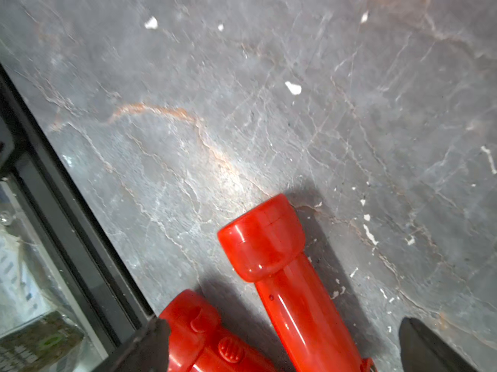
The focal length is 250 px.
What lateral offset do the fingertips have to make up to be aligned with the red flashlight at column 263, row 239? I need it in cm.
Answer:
Left by 1.2 cm
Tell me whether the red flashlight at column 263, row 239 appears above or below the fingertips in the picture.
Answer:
Above
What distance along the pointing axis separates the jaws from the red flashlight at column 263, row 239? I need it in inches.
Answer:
1.7 in
